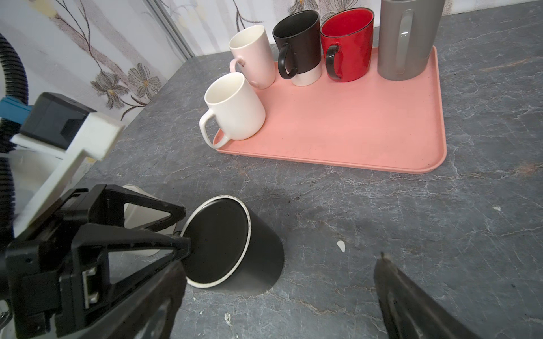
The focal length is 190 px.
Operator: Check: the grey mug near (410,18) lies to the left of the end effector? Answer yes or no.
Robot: No.
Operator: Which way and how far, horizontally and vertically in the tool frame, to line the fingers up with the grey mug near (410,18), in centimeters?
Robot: Right 17.4 centimeters and up 13.3 centimeters.
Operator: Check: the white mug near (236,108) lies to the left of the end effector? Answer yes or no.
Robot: Yes.
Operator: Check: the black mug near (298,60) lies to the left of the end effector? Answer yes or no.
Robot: No.
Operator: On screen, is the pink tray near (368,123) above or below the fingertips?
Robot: Above.
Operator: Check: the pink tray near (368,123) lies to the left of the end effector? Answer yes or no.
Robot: No.
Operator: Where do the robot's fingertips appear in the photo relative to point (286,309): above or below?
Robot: Above.
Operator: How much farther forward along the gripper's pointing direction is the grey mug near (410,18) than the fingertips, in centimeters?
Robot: Roughly 23.9 centimeters.
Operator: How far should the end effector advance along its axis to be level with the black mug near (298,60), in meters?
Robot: Roughly 0.342 meters.
